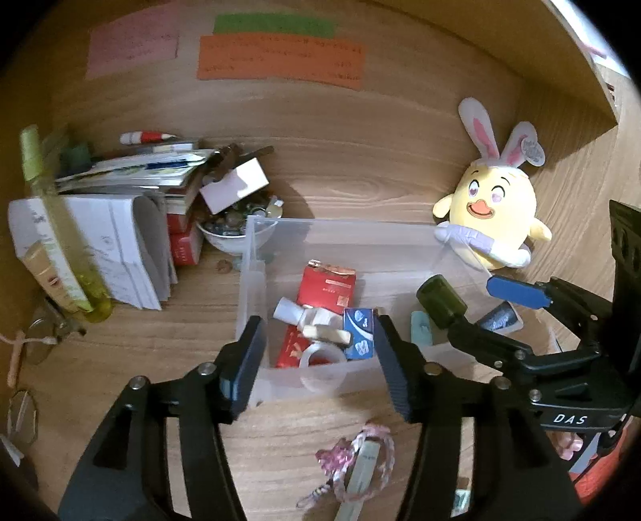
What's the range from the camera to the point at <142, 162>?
The camera is 7.1 in from the point at <142, 162>.

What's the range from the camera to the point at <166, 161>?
The camera is 7.3 in from the point at <166, 161>.

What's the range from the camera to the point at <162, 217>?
The camera is 8.1 in from the point at <162, 217>.

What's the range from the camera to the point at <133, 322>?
The camera is 8.0 in from the point at <133, 322>.

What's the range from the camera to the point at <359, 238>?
The camera is 10.8 in from the point at <359, 238>.

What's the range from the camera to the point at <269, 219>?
The camera is 9.5 in from the point at <269, 219>.

